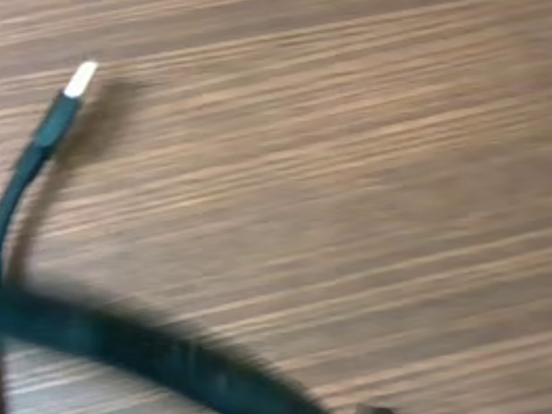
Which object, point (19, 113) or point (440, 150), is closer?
point (440, 150)

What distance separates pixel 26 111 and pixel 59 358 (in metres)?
0.087

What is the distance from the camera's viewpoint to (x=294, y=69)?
22.6cm

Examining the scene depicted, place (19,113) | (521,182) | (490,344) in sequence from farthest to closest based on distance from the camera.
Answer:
(19,113)
(521,182)
(490,344)

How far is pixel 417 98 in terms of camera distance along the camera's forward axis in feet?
0.707

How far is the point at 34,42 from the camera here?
0.242 meters

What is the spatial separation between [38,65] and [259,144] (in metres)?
0.085

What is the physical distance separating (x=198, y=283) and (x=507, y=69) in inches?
4.77

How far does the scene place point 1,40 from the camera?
0.802ft

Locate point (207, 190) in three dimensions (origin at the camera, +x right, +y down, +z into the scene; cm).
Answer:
(-2.0, -0.5, 20.8)

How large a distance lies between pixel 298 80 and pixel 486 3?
0.073 meters

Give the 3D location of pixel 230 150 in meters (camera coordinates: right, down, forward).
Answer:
(-0.014, -0.018, 0.214)

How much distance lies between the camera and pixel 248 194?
20.6cm

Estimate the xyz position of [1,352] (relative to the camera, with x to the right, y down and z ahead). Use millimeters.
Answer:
(-74, 40, 190)

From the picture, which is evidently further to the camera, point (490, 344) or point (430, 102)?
point (430, 102)

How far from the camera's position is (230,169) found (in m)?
0.211

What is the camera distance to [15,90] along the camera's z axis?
9.19 inches

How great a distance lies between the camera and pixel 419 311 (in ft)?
0.603

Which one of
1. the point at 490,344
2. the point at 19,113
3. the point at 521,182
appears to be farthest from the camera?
the point at 19,113

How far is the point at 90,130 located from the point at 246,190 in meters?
0.057

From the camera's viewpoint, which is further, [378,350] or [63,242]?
[63,242]

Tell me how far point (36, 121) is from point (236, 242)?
8.2 centimetres

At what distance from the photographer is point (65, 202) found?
0.211 meters
